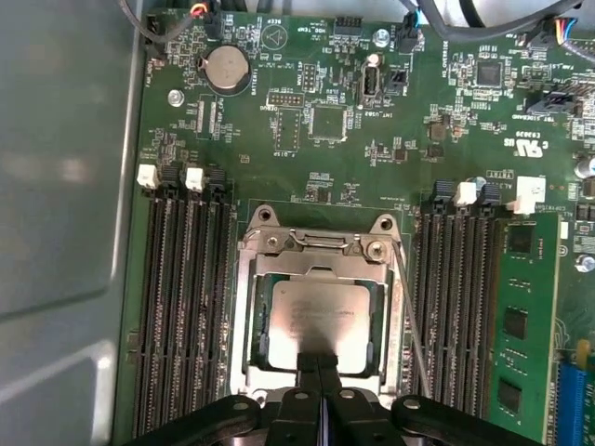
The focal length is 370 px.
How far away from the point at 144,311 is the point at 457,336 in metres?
0.142

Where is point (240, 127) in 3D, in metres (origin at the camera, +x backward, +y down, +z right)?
(-0.172, -0.046, -0.026)

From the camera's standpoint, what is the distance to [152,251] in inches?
6.62

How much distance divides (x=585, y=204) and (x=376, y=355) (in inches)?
4.68

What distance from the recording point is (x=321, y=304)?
6.33 inches

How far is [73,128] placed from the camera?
130mm

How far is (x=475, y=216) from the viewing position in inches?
6.44

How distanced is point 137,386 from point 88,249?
69 millimetres

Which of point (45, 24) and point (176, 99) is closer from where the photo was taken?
point (45, 24)

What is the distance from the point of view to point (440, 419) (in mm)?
99

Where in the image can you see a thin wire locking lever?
[413, 325]

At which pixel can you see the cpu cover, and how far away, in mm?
(248, 325), 167 mm

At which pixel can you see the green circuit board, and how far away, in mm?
(306, 84), 173 mm

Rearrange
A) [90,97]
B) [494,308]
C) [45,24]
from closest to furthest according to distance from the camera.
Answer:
[45,24]
[90,97]
[494,308]

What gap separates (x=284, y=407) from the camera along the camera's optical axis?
0.104 m

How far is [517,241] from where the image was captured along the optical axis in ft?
0.497

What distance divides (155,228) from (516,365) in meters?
0.164

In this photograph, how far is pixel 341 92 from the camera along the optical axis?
0.172m

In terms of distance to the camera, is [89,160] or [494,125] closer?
[89,160]

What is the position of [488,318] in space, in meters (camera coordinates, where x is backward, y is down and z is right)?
(-0.164, 0.041, 0.087)
